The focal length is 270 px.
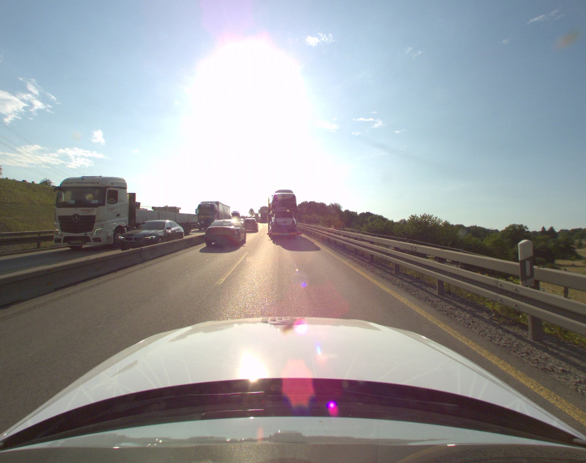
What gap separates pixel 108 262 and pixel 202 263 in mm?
2721

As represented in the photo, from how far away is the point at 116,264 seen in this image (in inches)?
306

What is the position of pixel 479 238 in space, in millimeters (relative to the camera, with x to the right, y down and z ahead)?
(32519, 1062, 49090)

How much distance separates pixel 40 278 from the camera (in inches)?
207

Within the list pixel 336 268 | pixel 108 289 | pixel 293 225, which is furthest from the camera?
pixel 293 225

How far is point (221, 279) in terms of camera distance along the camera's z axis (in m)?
6.74

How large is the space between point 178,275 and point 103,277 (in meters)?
1.87

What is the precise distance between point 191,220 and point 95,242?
13934 millimetres

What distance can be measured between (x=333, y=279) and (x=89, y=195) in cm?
1451

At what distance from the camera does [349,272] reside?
7.61m

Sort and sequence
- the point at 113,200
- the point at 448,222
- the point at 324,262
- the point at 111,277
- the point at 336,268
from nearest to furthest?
1. the point at 111,277
2. the point at 336,268
3. the point at 324,262
4. the point at 113,200
5. the point at 448,222

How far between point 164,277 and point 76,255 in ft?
23.1

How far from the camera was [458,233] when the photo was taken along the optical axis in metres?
57.4

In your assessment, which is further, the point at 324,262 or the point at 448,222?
the point at 448,222

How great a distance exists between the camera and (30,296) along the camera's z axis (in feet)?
16.3

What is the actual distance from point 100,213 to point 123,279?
7.82 metres

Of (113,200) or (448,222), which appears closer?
(113,200)

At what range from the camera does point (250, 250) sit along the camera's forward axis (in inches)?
495

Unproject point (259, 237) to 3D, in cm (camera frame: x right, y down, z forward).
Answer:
(-272, 45, 2152)

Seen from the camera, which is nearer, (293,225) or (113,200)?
(113,200)

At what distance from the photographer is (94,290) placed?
220 inches

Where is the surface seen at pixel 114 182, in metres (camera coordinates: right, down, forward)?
(-9.15, -2.44, 13.14)

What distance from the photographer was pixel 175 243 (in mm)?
12321
